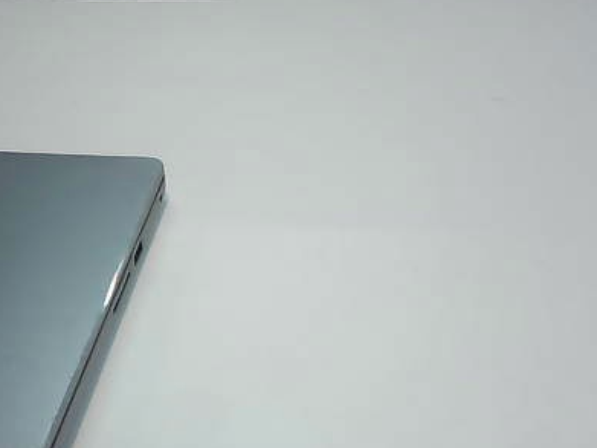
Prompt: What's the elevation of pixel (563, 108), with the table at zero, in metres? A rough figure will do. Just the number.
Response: 0.00

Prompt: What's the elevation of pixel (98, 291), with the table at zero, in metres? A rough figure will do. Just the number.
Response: 0.02

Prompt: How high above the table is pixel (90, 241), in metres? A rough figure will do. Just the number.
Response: 0.02

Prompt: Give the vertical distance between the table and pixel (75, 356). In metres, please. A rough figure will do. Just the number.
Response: 0.02

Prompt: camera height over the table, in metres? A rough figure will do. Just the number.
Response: 0.20

